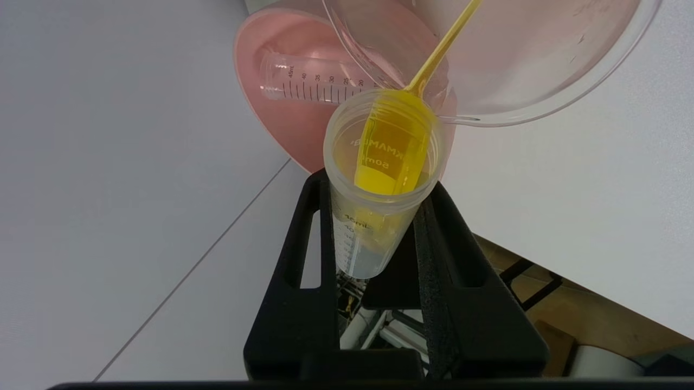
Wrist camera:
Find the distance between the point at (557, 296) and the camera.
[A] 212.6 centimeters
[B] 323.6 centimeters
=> A
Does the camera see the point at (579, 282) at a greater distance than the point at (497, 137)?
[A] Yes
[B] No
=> A
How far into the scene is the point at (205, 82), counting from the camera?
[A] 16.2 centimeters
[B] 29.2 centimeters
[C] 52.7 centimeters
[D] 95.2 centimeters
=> B
